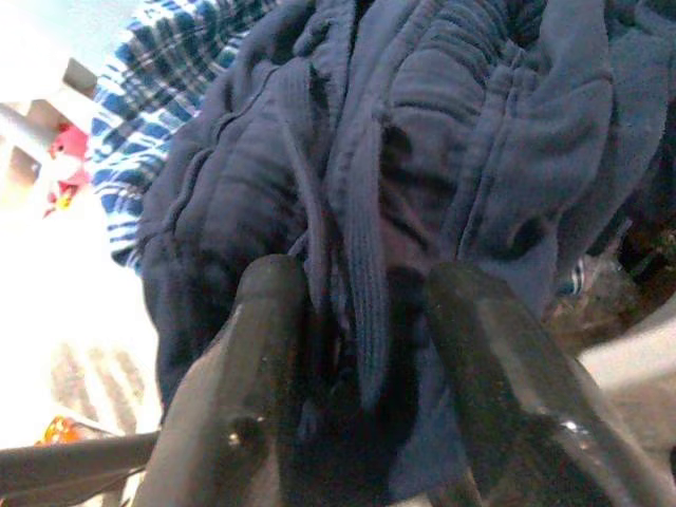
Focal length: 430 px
- d_depth(the spot at pixel (x=134, y=333), the spot at pixel (x=588, y=241)) (inches): 29.6
- distant one of the spot at pixel (x=433, y=54), the spot at pixel (x=394, y=469): spot at pixel (x=433, y=54)
- deeper of the spot at pixel (x=337, y=418) and the spot at pixel (x=100, y=351): spot at pixel (x=100, y=351)
- the spot at pixel (x=517, y=181) distance from viewpoint (inches): 4.4
